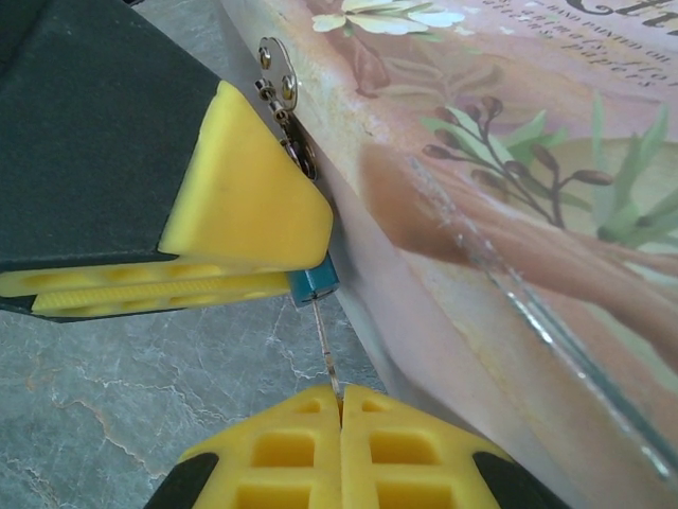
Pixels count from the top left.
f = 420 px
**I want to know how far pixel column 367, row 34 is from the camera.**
8.7 cm.

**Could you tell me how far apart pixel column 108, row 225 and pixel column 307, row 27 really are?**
6.1 cm.

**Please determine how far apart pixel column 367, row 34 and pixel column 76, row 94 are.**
5.6 cm.

